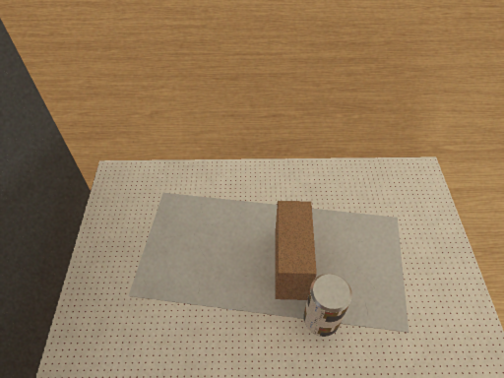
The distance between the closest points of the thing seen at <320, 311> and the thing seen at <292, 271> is 0.7 cm.
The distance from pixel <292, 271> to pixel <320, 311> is 7.8 cm.
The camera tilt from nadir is 38 degrees.
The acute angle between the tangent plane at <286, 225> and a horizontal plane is 0 degrees.
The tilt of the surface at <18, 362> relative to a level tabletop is 90 degrees.
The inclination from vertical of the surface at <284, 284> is 0 degrees.
